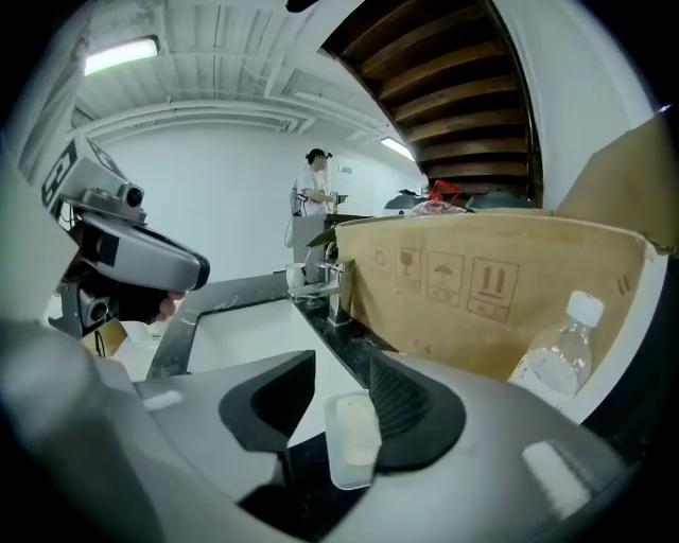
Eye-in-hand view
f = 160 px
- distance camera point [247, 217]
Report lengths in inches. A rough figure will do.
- Approximately 79 in.
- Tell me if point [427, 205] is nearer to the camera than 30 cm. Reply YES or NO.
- NO.
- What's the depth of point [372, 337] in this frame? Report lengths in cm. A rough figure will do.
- About 36 cm from the camera.
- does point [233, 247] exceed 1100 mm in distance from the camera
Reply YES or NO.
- YES.
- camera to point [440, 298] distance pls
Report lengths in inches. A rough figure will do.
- Depth: 8 in.
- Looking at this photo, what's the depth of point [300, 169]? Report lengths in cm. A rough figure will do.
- 217 cm from the camera.
